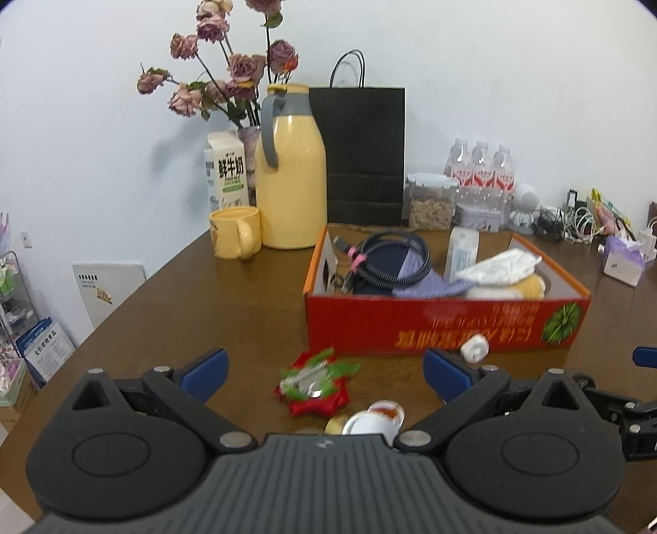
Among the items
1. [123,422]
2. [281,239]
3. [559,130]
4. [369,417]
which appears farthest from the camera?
[559,130]

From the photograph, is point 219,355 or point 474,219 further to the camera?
point 474,219

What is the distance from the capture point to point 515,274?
0.300 meters

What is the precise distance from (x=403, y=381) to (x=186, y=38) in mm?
710

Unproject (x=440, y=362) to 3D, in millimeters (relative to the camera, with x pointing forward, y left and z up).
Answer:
(119, -48, -37)

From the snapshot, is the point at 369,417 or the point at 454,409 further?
the point at 369,417

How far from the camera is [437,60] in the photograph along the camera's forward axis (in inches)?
23.32

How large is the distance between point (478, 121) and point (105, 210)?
1.172m

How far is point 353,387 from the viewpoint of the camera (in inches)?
10.30

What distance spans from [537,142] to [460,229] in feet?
1.798

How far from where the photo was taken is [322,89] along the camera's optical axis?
1.894 ft

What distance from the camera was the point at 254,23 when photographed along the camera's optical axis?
578 mm

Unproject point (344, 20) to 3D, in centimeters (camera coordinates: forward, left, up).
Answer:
(56.8, -4.4, 63.1)

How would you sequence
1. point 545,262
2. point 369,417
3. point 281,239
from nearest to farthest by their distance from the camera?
point 369,417 < point 545,262 < point 281,239

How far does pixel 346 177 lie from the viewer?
0.646 metres

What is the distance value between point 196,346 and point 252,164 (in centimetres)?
44.4

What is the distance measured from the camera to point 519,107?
2.010 ft

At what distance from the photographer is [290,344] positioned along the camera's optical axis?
320 millimetres

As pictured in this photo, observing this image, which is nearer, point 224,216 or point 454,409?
point 454,409

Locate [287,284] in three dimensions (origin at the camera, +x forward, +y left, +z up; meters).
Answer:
(0.444, 0.056, -0.013)

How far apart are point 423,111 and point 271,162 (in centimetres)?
43.2

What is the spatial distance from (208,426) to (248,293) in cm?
36.8

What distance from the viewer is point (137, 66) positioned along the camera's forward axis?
0.627 m
